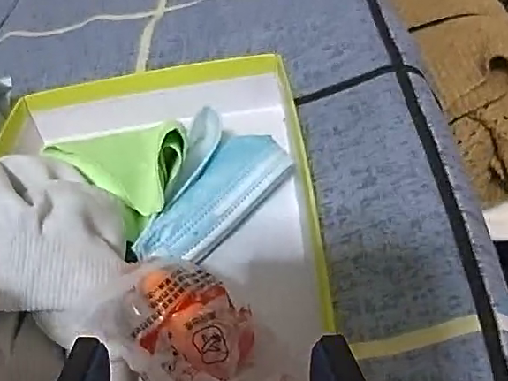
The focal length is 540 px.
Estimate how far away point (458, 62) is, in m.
0.420
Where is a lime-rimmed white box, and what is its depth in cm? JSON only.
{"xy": [300, 157], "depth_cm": 22.6}
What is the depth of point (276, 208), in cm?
24.4
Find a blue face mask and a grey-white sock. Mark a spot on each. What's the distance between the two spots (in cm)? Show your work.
Blue face mask: pixel (216, 184), depth ~ 22.4 cm
Grey-white sock: pixel (49, 237), depth ~ 17.0 cm
Difference in the image plane ~ 5.8 cm
Depth difference = 22.4 - 17.0 = 5.4 cm
Straight-line distance = sqrt(difference in the image plane**2 + depth difference**2) = sqrt(5.8**2 + 5.4**2) = 7.9 cm
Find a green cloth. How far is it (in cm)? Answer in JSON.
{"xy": [128, 166], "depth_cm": 21.6}
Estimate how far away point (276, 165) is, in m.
0.235
